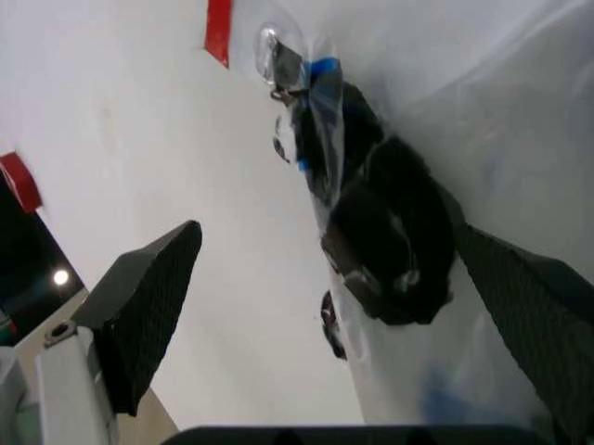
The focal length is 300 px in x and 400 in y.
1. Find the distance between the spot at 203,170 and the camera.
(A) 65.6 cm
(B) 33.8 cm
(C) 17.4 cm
(B)
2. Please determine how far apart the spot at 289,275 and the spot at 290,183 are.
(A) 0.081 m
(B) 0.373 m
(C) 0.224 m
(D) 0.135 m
(A)
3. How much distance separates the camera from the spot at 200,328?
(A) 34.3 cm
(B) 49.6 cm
(B)
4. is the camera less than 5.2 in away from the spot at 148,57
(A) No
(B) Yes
(A)
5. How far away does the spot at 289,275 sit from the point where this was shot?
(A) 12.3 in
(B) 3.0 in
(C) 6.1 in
(A)
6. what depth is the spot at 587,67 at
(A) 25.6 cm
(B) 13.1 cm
(B)
